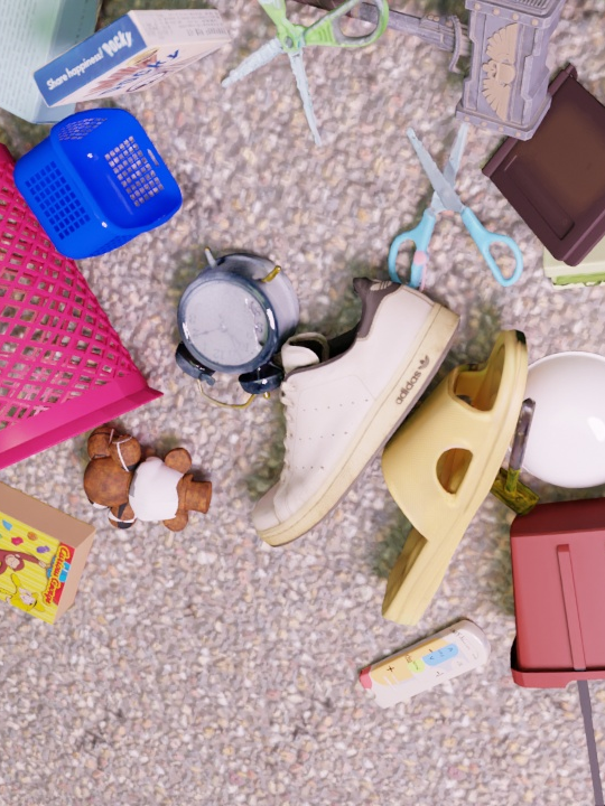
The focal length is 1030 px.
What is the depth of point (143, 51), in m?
0.679
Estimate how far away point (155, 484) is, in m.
0.834
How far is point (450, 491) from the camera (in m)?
0.731
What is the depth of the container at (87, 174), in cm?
75.5
